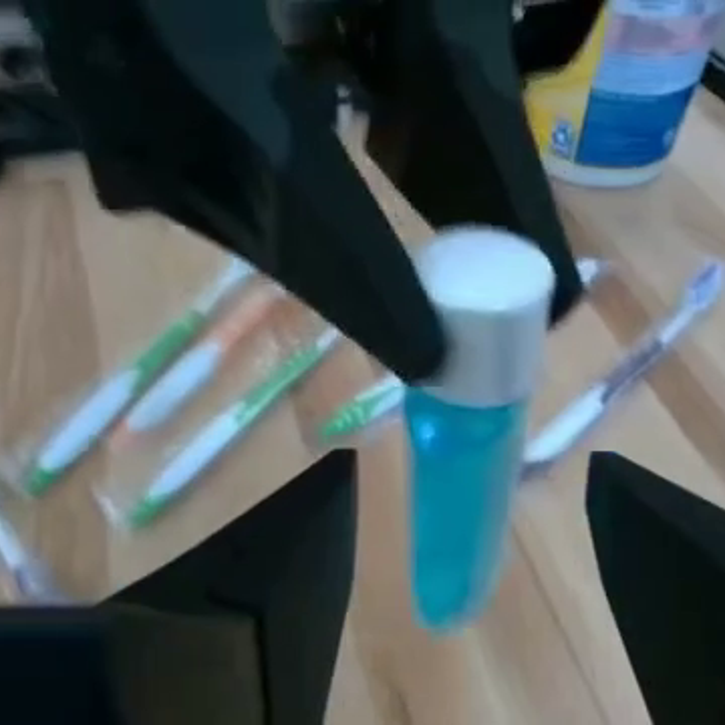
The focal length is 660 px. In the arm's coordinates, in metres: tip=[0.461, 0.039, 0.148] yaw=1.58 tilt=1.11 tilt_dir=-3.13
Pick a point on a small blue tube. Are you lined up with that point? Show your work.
Small blue tube: at (470, 448)
Going straight down, the gripper lands at: (468, 522)
Offset right in the picture ≈ -0.001 m
Offset up in the picture ≈ 0.004 m
Picture right, in the arm's axes = (cos(yaw), sin(yaw)) = (cos(1.58), sin(1.58)) = (-0.009, 1.000)
Picture up, in the arm's axes = (-sin(yaw), cos(yaw)) = (-1.000, -0.009)
Move = offset right × picture right + offset up × picture up = -0.001 × (-0.009, 1.000) + 0.004 × (-1.000, -0.009) = (-0.004, -0.001) m
Target = tip + move = (0.461, 0.039) + (-0.004, -0.001) = (0.457, 0.038) m
Length of the move = √((-0.004)² + (-0.001)²) = 0.004 m
Lined up (within 0.02 m)? 0.004 < 0.02, so yes
